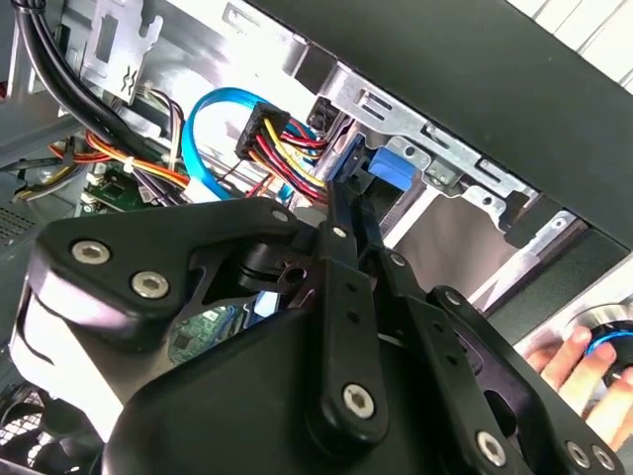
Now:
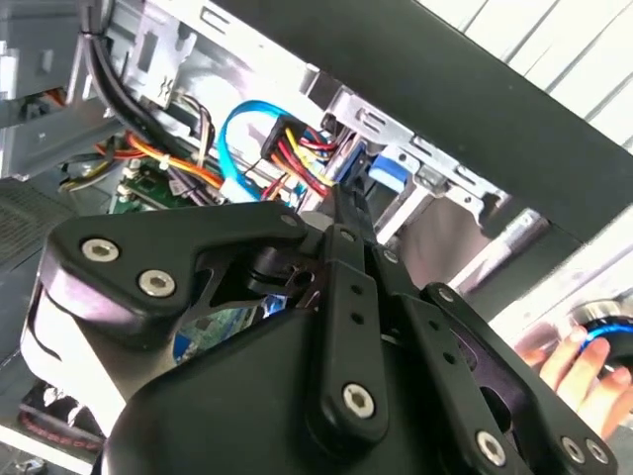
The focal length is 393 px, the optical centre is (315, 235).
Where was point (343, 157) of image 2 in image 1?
[336, 154]
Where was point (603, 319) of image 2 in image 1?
[610, 324]
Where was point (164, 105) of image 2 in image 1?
[128, 100]
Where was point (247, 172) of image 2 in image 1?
[226, 176]
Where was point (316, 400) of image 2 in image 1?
on the gripper
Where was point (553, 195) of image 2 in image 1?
[594, 192]
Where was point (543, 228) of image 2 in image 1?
[580, 231]
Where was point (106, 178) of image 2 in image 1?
[68, 185]
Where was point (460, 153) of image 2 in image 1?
[485, 144]
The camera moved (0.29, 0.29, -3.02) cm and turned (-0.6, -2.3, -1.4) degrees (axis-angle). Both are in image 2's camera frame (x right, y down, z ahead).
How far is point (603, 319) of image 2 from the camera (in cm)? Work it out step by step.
In image 1: (610, 324)
Lens distortion: small
With the camera's turn undone = (610, 324) rotated by (0.6, 2.3, 1.4) degrees = (632, 330)
Parallax in x = 632 - 603 = 29 px
Pixels from centre = 632 - 315 = 317 px
Depth = (focal length * move right - pixels from centre * move ahead) / parallax = (393 * 0.29 - 317 * (-3.02)) / 29 = (113.97 - (-957.34)) / 29 = 1071.31 / 29 = 36.9 cm
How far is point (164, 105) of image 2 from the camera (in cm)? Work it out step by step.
In image 1: (128, 100)
Lens distortion: small
With the camera's turn undone = (128, 100) rotated by (0.6, 2.3, 1.4) degrees = (150, 94)
Parallax in x = 150 - 164 = -14 px
Pixels from centre = 150 - 315 = -165 px
Depth = (focal length * move right - pixels from centre * move ahead) / parallax = (393 * 0.29 - (-165) * (-3.02)) / (-14) = (113.97 - 498.3) / (-14) = -384.33 / (-14) = 27.5 cm
